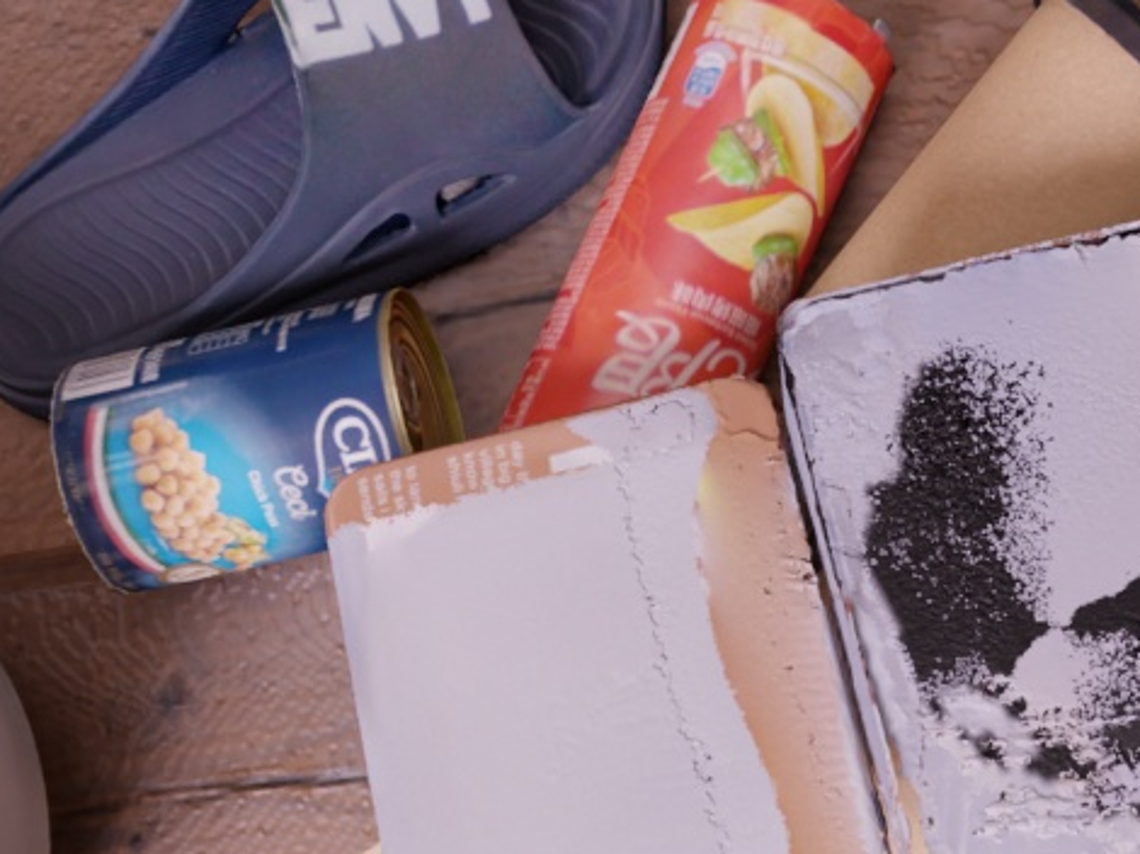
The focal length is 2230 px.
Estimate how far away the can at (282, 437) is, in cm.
69.7
